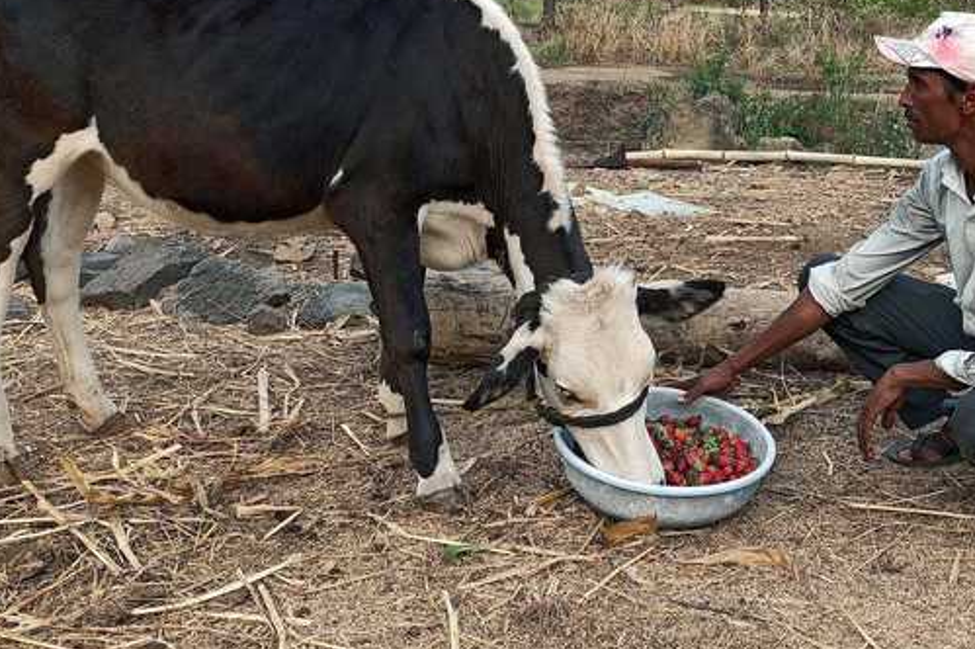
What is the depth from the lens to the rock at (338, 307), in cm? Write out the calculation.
Edge pixels: (296, 313), (371, 298)
Actual size parallel to the image plane ≈ 35.5 cm
Size in the image = √((371 − 296)² + (313 − 298)²) = 76 px
Focal length ≈ 1160 px
Distance = focal length × actual size ÷ size in the image = 1160 × 35.5 ÷ 76 = 541.8 cm
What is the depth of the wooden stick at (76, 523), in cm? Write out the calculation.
Edge pixels: (22, 483), (123, 572)
Actual size parallel to the image plane ≈ 41.2 cm
Size in the image = √((123 − 22)² + (572 − 483)²) = 135 px
Distance = focal length × actual size ÷ size in the image = 1160 × 41.2 ÷ 135 = 354.0 cm
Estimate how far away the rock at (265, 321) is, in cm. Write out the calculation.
Edge pixels: (246, 320), (289, 320)
Actual size parallel to the image plane ≈ 19.3 cm
Size in the image = 289 − 246 = 43 px
Distance = focal length × actual size ÷ size in the image = 1160 × 19.3 ÷ 43 = 520.7 cm
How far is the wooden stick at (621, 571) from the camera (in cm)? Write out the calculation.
Edge pixels: (579, 600), (653, 546)
Actual size parallel to the image plane ≈ 26.5 cm
Size in the image = √((653 − 579)² + (600 − 546)²) = 92 px
Distance = focal length × actual size ÷ size in the image = 1160 × 26.5 ÷ 92 = 334.1 cm
